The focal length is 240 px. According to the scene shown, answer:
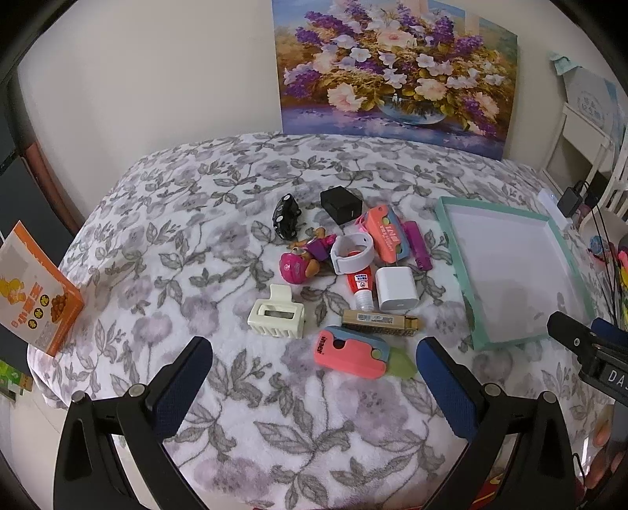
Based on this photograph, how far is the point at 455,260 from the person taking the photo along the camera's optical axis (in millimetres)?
278

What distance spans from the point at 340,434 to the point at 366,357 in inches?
3.13

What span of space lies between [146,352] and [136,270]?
14.6cm

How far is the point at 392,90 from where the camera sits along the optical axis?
0.410m

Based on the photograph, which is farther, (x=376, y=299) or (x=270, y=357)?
(x=376, y=299)

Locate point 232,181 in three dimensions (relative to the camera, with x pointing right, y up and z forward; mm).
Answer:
(-154, 168, 419)

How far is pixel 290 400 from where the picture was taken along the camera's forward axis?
0.677 ft

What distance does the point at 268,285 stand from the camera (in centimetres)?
28.4

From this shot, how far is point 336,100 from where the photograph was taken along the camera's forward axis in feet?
1.475

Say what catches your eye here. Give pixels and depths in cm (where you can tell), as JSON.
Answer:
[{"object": "white charger cube", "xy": [395, 293], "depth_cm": 24.0}, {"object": "gold bar", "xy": [380, 320], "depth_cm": 23.0}, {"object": "black cube", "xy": [340, 204], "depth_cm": 31.8}, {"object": "flower painting", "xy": [392, 66]}, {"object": "orange box", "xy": [35, 288]}, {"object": "black toy car", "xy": [286, 216], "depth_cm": 31.3}]

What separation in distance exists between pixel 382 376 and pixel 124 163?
992 mm

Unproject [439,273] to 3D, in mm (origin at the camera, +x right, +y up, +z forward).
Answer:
(163, -5, 280)

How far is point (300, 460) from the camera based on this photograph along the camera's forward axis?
0.170 metres

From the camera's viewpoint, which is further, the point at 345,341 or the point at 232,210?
the point at 232,210

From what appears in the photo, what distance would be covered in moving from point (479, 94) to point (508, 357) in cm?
57.2

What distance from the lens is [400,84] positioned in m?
0.396

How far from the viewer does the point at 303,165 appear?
432 millimetres

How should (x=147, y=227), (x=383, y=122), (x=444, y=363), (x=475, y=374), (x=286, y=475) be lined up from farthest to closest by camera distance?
(x=383, y=122), (x=147, y=227), (x=475, y=374), (x=286, y=475), (x=444, y=363)
